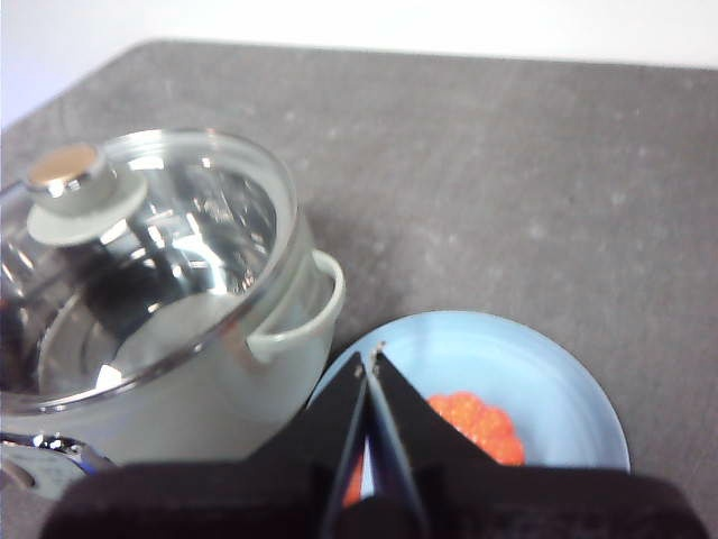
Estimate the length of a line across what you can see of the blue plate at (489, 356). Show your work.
Physical span ≈ 17.8 cm
Opposite edges: (360, 340), (620, 425)
Span in the image = sqrt((620 - 360)^2 + (425 - 340)^2) = 274 px
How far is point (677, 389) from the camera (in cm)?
34.4
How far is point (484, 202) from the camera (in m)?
0.502
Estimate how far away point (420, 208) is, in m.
0.509
